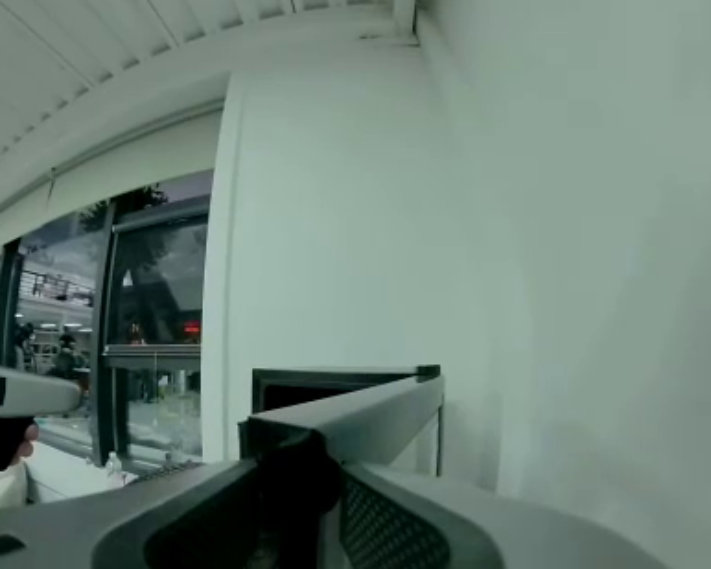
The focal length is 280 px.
Prompt: Measured from the camera, is the spot at pixel <80, 214> farther than the spot at pixel <529, 476>?
[A] Yes
[B] No
Response: A

Prompt: Measured from the camera, is the spot at pixel <157, 306> farther than the spot at pixel <481, 325>?
[A] Yes
[B] No
Response: A

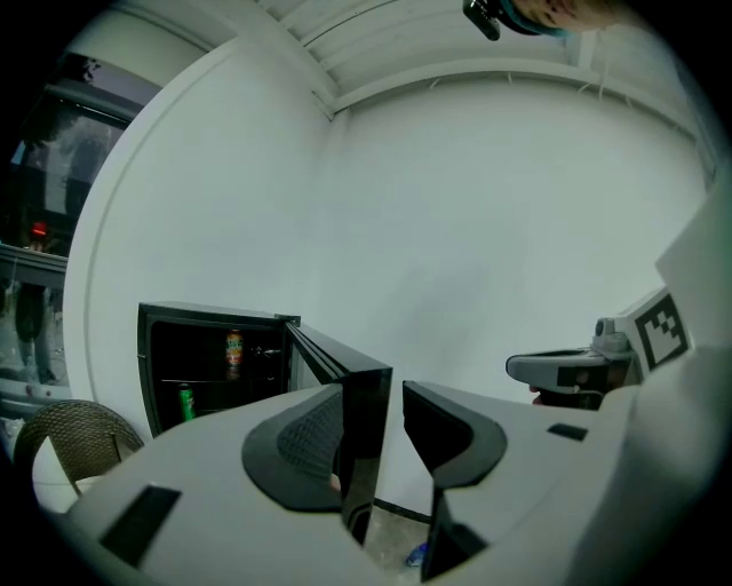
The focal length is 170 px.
Prompt: Measured from the camera, is the orange-labelled container @ <232, 350> farther than the spot at pixel <371, 311>?
[A] No
[B] Yes
Response: A

Prompt: Measured from the camera, is the spot at pixel <515, 317> farther than the spot at pixel <209, 264>?
[A] Yes
[B] No
Response: B

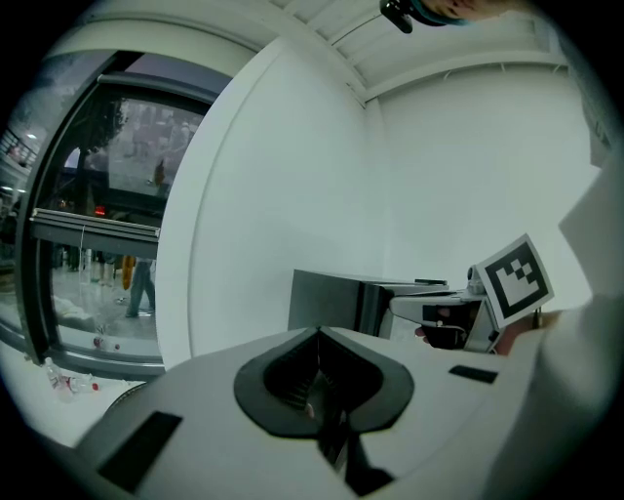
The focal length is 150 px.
Prompt: Measured from the camera, is the spot at pixel <391, 302> farther than the fridge @ <331, 298>?
[A] No
[B] Yes
Response: A

Prompt: Measured from the camera, is the spot at pixel <259, 167> farther than the spot at pixel <176, 228>?
[A] No
[B] Yes
Response: B

